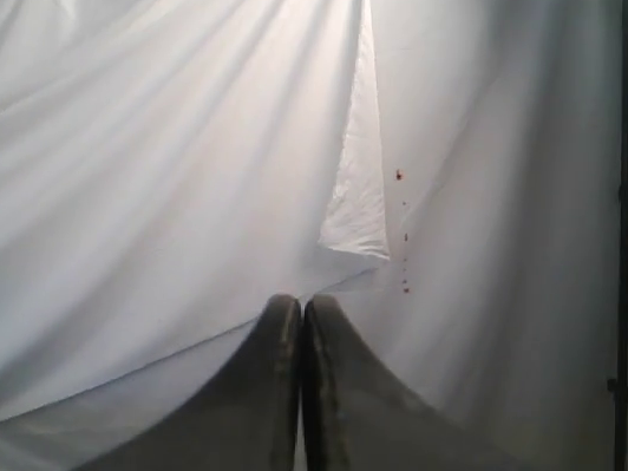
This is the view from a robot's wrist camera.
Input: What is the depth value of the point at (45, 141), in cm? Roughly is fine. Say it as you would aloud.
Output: one hundred eighteen centimetres
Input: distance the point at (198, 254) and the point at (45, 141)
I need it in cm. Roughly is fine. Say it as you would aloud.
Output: thirty-nine centimetres
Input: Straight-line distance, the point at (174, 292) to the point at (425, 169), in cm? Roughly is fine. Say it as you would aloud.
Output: fifty-nine centimetres
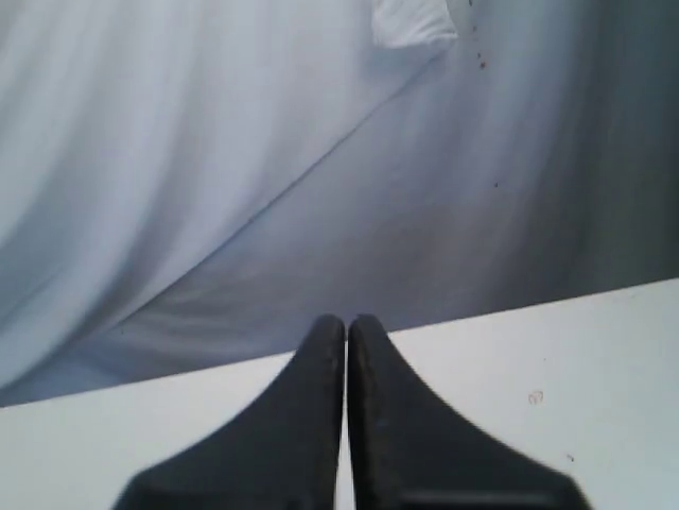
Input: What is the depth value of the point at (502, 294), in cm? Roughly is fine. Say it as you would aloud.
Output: one hundred twenty-three centimetres
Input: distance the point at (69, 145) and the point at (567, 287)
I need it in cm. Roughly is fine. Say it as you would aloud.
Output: one hundred twelve centimetres
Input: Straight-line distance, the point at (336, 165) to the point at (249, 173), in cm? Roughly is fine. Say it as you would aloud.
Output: nineteen centimetres
